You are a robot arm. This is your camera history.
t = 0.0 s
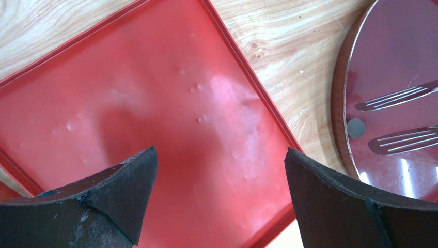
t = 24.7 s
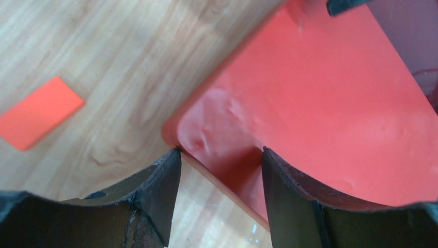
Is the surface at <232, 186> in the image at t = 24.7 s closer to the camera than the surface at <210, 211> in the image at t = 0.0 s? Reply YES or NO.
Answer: YES
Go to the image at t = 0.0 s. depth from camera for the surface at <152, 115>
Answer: approx. 191 mm
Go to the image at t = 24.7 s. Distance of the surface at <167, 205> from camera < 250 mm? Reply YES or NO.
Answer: YES
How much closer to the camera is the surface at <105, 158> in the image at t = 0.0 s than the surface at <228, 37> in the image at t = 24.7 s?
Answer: 34 mm
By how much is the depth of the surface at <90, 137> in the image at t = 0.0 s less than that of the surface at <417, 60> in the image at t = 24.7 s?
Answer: 154 mm
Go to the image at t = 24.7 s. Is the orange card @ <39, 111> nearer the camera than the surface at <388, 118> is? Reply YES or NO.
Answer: YES
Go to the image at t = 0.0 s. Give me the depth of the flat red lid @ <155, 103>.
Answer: approx. 191 mm
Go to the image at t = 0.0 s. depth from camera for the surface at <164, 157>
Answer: approx. 197 mm
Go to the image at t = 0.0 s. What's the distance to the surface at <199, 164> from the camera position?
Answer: approx. 207 mm
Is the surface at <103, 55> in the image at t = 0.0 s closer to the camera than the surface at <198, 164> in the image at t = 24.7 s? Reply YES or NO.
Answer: NO
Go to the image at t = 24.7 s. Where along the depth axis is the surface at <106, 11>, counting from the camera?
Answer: approx. 177 mm
